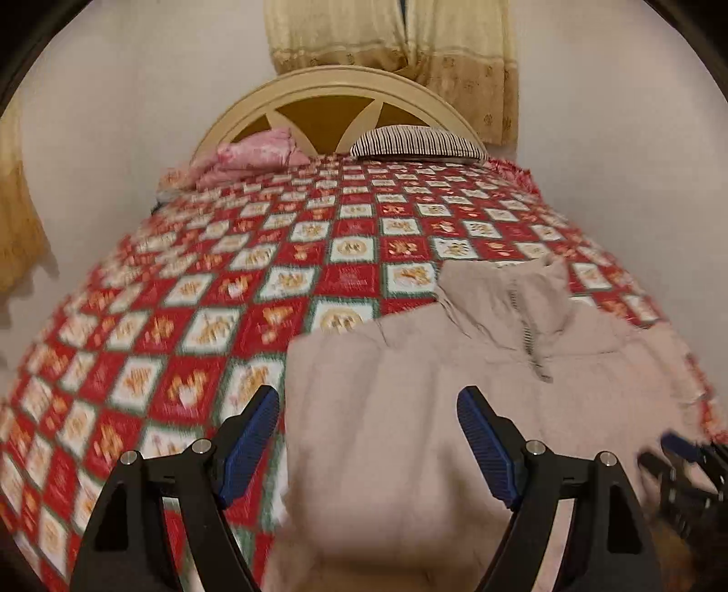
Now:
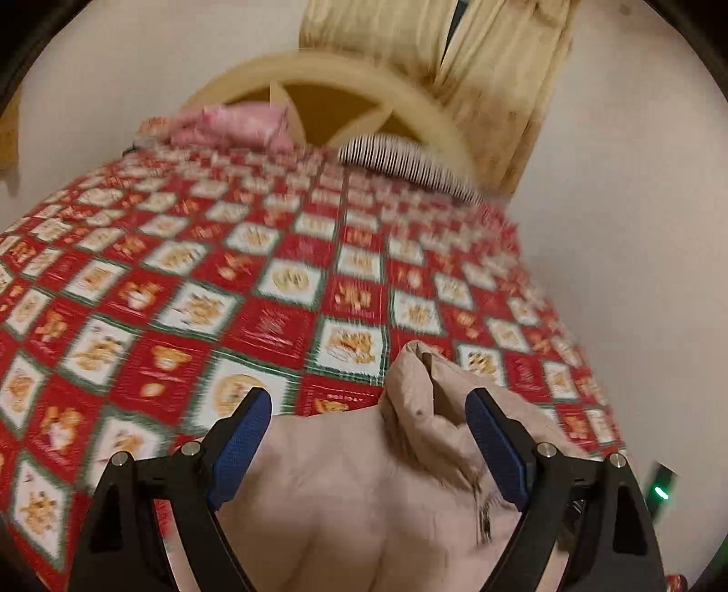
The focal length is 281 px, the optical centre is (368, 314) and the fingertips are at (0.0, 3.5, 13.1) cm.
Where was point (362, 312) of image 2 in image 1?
[412, 255]
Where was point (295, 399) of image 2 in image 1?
[380, 314]
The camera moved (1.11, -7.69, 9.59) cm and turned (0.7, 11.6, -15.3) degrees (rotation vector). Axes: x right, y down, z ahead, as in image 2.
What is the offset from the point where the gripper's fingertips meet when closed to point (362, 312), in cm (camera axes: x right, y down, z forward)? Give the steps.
In image 1: (412, 255)
Lens distortion: small
With the camera's turn undone = (412, 255) rotated by (-0.7, -11.6, 15.3) degrees = (369, 265)
Disparity in y = 265 - 312 = -47 px
Pixels from centre = 265 - 314 = -49 px
Depth = (focal length * move down - pixels from centre * move ahead) / disparity = (281 * (-7.69) - (-49) * 9.59) / (-47) = (-2160.89 - (-469.91)) / (-47) = -1690.98 / (-47) = 36.0 cm
Right of the camera = (x - centre x) * depth / focal length = (362 - 368) * 36.0 / 281 = -0.8 cm
Down from the camera = (y - centre y) * depth / focal length = (312 - 314) * 36.0 / 281 = -0.3 cm
Offset = (right, down, depth) - fingertips = (-0.8, -0.3, 36.0) - (0.0, 3.5, 13.1) = (-0.8, -3.8, 22.9) cm
Between the fingers? no
